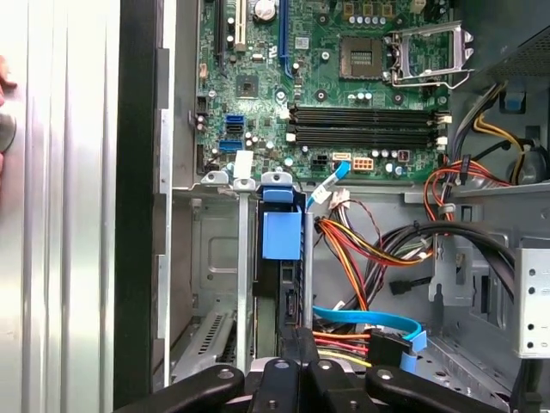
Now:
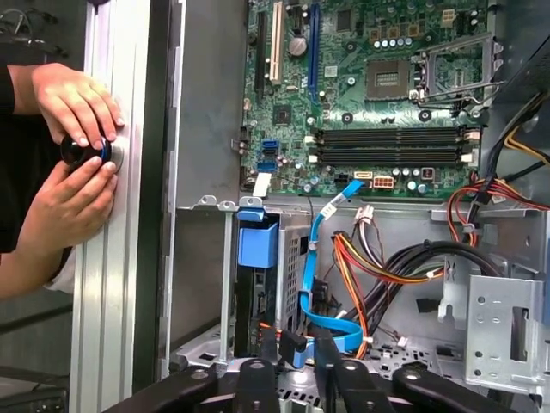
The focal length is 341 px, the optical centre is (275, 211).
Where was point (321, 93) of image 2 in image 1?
[295, 65]
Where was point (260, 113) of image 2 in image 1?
[220, 82]
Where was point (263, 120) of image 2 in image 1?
[224, 91]
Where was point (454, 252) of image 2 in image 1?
[446, 231]
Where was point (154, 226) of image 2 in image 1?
[142, 214]
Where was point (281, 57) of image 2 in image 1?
[246, 19]
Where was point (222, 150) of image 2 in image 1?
[180, 123]
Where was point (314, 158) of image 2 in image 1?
[293, 137]
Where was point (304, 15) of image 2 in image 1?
out of view
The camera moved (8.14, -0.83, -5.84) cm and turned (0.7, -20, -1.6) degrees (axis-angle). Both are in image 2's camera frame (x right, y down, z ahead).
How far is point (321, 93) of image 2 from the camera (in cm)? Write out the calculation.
Match in image 1: (295, 65)
Lens distortion: small
Corrected for the turn = (295, 65) rotated by (-0.7, 20, 1.6) degrees = (426, 60)
Disparity in x = 426 - 321 = 105 px
Pixels from centre = 426 - 275 = 151 px
Depth = (focal length · move right - pixels from centre · move ahead) / disparity = (341 · 8.14 - 151 · (-5.84)) / 105 = (2775.74 - (-881.84)) / 105 = 3657.58 / 105 = 34.8 cm
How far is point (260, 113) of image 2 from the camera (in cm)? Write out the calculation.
Match in image 1: (220, 82)
Lens distortion: small
Corrected for the turn = (220, 82) rotated by (-0.7, 20, 1.6) degrees = (344, 86)
Disparity in x = 344 - 260 = 84 px
Pixels from centre = 344 - 275 = 69 px
Depth = (focal length · move right - pixels from centre · move ahead) / disparity = (341 · 8.14 - 69 · (-5.84)) / 84 = (2775.74 - (-402.96)) / 84 = 3178.7 / 84 = 37.8 cm
